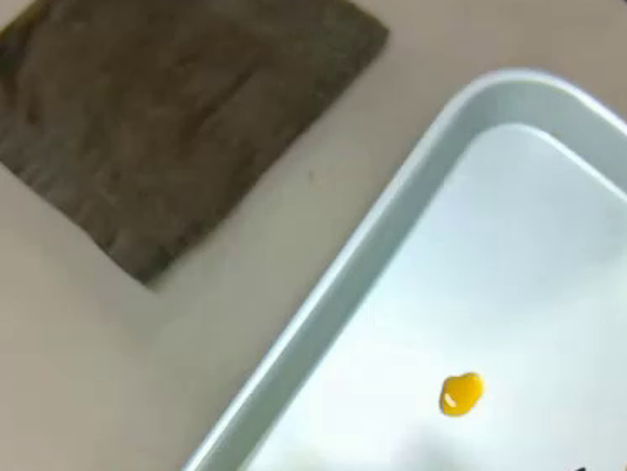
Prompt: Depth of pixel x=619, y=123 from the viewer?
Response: Around 25.5 centimetres.

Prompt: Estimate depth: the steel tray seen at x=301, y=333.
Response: Maybe 22.4 centimetres.

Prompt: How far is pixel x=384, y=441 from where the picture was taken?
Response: Approximately 23.4 centimetres.

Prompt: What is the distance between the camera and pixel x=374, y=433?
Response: I'd estimate 23.4 centimetres.

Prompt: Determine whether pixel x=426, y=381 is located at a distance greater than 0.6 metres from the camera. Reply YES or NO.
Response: NO.

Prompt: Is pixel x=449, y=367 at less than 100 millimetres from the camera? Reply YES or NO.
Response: NO.

